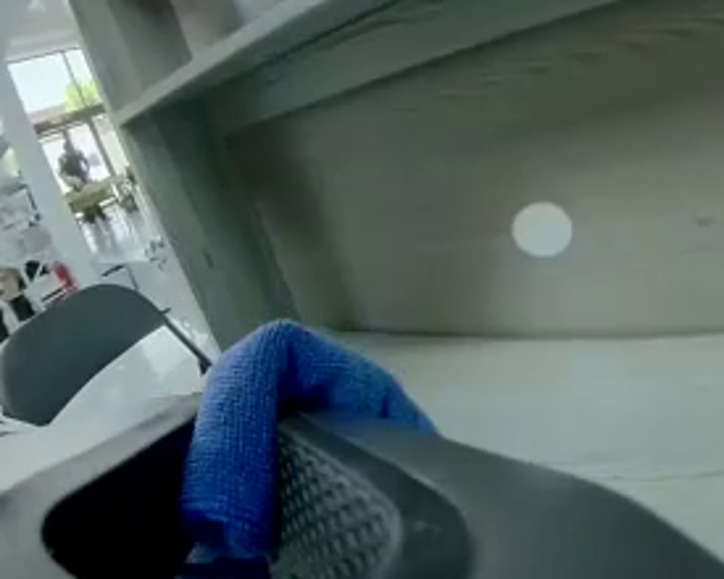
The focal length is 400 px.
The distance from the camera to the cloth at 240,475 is 0.09 metres.
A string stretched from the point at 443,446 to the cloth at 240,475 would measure 0.04 metres.
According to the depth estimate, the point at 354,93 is 0.34 metres from the camera.
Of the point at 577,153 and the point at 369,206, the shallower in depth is the point at 577,153.
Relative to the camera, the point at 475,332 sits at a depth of 0.44 metres.
